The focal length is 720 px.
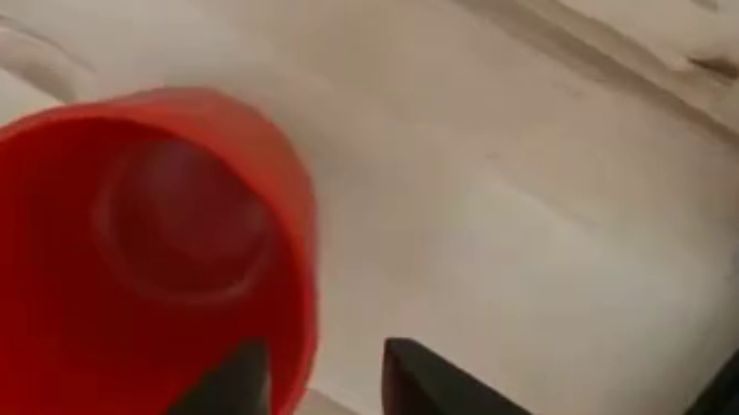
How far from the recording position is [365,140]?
22.7 centimetres

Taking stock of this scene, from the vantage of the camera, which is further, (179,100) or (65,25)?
(65,25)

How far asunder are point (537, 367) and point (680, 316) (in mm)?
48

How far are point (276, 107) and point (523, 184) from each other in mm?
81

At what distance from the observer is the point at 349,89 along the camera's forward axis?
0.731 ft

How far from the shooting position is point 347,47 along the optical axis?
220mm

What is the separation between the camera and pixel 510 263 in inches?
9.37

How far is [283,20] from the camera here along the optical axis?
217 mm

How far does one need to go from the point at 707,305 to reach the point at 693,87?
7.0cm

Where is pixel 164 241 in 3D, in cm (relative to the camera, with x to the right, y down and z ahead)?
(-6.7, 1.1, 22.7)

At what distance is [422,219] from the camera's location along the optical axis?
23.3 centimetres

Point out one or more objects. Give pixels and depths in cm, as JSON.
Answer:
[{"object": "red mug", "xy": [122, 285], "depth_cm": 22.5}]

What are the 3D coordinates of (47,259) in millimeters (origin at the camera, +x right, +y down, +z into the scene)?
(-89, 14, 187)

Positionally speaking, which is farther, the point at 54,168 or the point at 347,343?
the point at 347,343

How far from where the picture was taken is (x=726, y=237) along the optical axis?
240 millimetres

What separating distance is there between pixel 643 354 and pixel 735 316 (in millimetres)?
31

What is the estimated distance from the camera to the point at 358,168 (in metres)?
0.229
